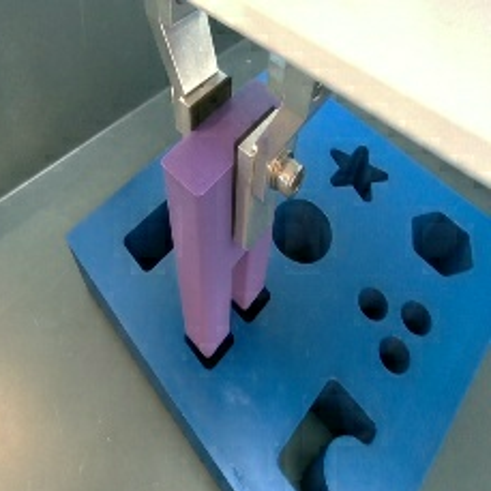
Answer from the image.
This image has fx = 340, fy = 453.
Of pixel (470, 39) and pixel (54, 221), pixel (470, 39) is higher.
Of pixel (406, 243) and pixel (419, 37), pixel (406, 243) is lower.
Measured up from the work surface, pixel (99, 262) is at 5.0 cm.
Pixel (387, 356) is 3.5 cm above the work surface.
